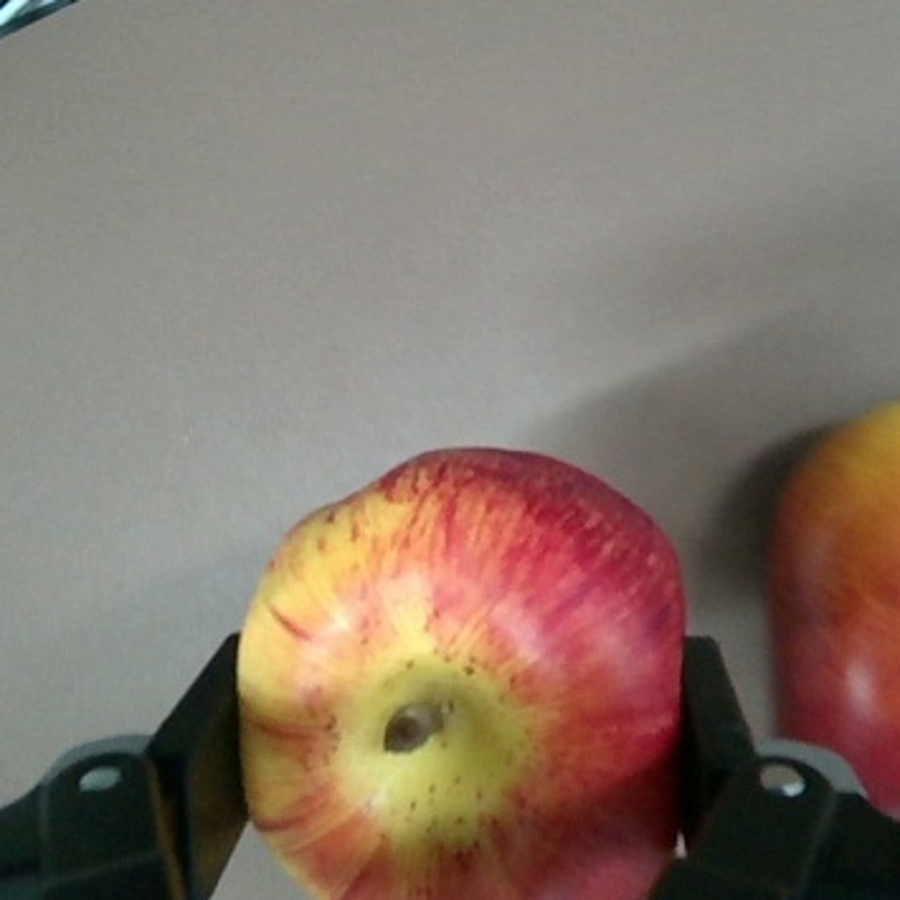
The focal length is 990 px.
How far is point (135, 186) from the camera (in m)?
0.32
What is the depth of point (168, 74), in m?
0.32
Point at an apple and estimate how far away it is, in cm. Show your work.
Position in the image: (462, 635)
Opposite edges: (239, 693), (678, 693)
Apparent size = 678 − 239 = 439 px
True size ≈ 5.8 cm
Distance from the camera = focal length × true size ÷ apparent size = 990 × 5.8 ÷ 439 = 13.1 cm
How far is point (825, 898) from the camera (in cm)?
9.5
